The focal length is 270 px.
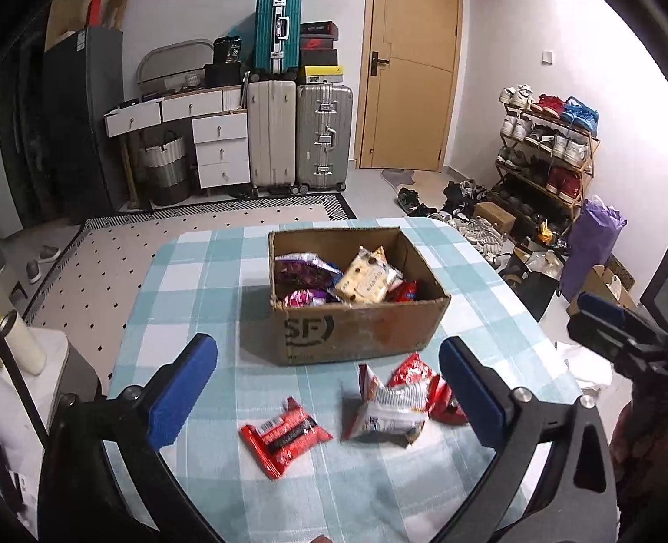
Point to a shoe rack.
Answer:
[548,152]

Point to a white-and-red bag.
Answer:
(387, 411)

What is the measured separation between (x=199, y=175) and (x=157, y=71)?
982 mm

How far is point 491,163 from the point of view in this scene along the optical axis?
2177mm

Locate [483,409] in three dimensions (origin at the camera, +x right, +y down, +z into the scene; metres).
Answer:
(0.050, 0.047, 0.071)

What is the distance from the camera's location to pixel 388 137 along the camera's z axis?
8.410 ft

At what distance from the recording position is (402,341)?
377 millimetres

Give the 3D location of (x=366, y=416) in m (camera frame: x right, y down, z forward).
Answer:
(0.039, 0.170, 0.279)

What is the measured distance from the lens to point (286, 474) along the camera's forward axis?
0.253 meters

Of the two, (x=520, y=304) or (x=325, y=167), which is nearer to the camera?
(x=520, y=304)

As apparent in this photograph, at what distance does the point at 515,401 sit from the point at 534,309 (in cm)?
140.9

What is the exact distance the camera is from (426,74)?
7.023ft

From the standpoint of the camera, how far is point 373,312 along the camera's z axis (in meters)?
0.319

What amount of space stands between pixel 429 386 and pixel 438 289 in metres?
0.136

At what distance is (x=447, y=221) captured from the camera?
1.818 m

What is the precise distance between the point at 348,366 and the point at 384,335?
80 millimetres

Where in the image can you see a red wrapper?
[285,437]

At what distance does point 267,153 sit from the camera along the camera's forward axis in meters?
1.876

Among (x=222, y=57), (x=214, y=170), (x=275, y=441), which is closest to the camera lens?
(x=275, y=441)

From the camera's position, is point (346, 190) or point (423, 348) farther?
point (346, 190)

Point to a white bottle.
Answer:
[22, 343]

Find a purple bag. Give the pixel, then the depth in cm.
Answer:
(305, 265), 41.8 cm

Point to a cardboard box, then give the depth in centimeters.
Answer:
(357, 335), 34.4 centimeters
